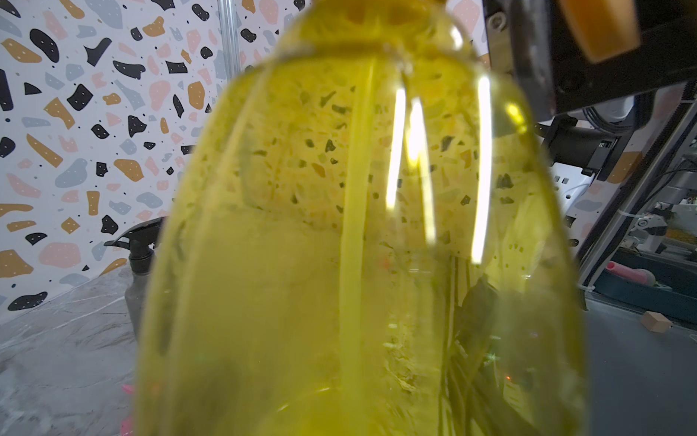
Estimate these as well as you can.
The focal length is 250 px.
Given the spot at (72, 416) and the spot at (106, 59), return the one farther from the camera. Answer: spot at (106, 59)
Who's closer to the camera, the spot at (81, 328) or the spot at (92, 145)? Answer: spot at (81, 328)
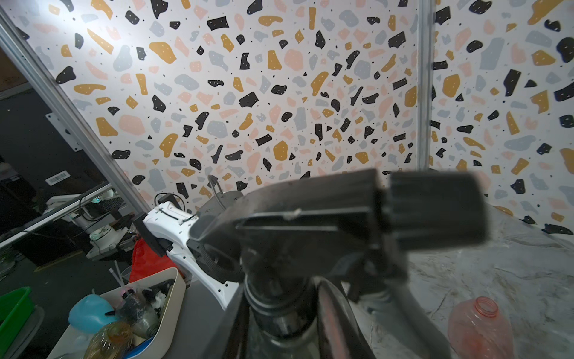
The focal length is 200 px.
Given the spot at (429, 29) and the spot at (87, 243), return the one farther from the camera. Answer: spot at (87, 243)
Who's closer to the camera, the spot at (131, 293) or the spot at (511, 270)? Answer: spot at (511, 270)
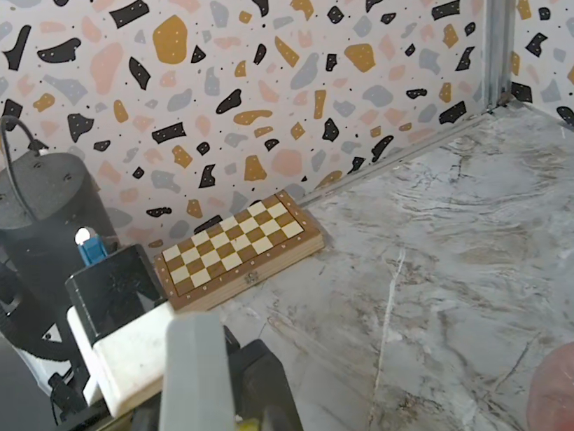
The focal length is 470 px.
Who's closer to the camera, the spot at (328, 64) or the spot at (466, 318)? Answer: spot at (466, 318)
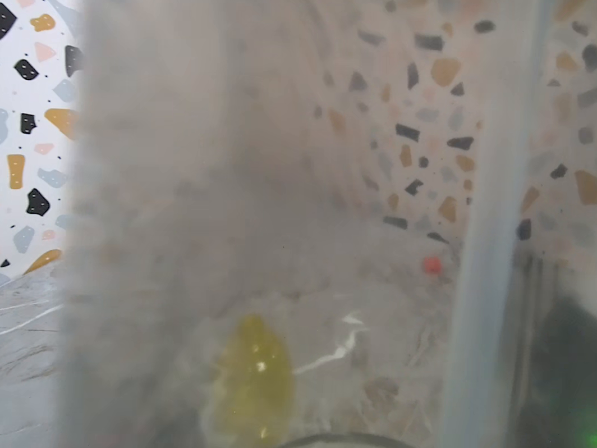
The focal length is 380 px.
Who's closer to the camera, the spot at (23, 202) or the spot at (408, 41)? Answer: spot at (408, 41)
